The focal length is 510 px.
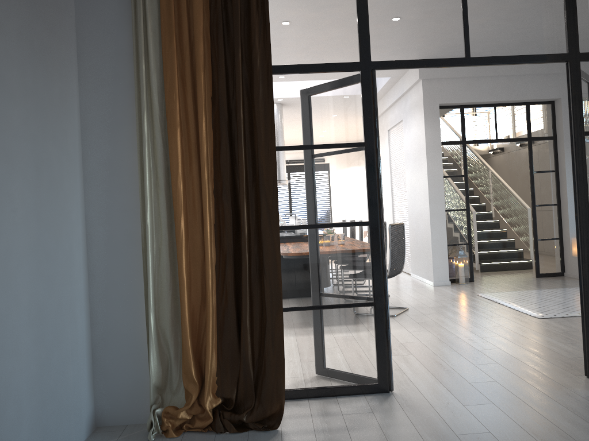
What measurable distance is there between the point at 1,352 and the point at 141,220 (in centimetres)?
110

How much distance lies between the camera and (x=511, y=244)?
30.8 feet

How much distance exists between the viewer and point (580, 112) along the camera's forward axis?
337 centimetres

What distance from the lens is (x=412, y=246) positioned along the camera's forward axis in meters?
8.60

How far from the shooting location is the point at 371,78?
330cm

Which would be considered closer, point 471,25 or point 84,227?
point 84,227

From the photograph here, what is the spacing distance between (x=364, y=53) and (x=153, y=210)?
167 centimetres

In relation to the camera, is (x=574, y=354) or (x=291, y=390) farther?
(x=574, y=354)

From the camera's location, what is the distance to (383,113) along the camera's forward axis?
10172 millimetres

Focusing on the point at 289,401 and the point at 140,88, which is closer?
the point at 140,88

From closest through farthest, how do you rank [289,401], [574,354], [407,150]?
1. [289,401]
2. [574,354]
3. [407,150]

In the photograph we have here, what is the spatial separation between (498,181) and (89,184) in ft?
28.5

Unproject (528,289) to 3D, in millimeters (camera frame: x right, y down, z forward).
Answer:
(3141, 1103, 6851)

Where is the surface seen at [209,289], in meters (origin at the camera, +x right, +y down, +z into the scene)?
(-0.48, 0.46, 2.87)

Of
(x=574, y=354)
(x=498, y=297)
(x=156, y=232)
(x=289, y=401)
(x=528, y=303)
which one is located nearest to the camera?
(x=156, y=232)

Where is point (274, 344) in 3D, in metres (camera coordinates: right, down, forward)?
(-0.11, 0.76, 2.82)

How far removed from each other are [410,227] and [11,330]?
7.26 metres

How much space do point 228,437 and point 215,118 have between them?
70.0 inches

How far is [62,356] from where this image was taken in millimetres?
2588

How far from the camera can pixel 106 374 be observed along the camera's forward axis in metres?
3.00

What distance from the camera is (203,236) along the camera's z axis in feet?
9.69

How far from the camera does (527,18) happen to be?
3370mm

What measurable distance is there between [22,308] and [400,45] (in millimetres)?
2644
